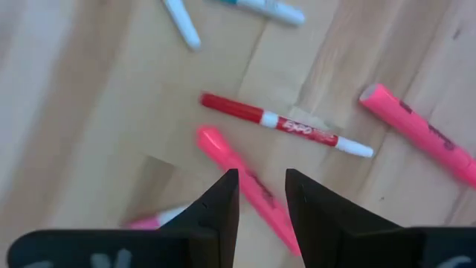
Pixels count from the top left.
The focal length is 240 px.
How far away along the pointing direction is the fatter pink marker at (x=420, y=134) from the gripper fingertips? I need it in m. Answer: about 0.069 meters
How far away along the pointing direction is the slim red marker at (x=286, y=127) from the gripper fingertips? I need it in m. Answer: about 0.074 meters
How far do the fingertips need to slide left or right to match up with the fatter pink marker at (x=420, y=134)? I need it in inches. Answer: right: 4.8 inches
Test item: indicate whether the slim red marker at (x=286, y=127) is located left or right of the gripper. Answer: right
